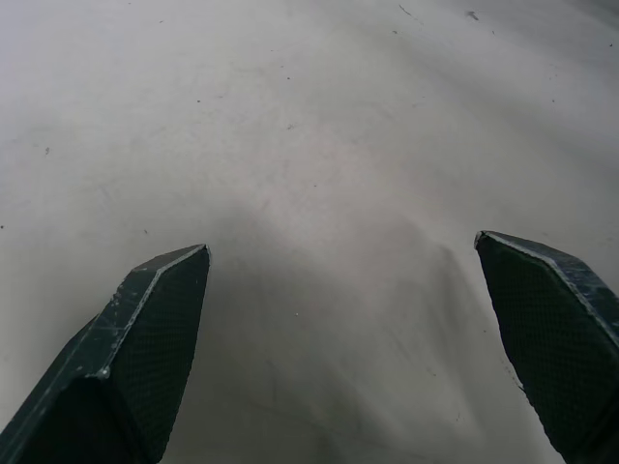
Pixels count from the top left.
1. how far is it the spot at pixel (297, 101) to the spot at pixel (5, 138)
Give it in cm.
10.1 centimetres
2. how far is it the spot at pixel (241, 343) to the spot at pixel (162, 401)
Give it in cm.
2.8 centimetres
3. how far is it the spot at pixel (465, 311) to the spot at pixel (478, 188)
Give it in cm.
4.6 centimetres
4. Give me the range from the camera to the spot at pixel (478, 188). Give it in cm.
12.9 centimetres
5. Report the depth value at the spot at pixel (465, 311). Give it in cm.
10.6 centimetres
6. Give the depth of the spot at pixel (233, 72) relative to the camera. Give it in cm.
15.5 centimetres
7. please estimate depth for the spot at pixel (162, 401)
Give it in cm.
6.9 centimetres
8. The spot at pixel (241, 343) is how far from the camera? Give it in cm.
9.6 centimetres
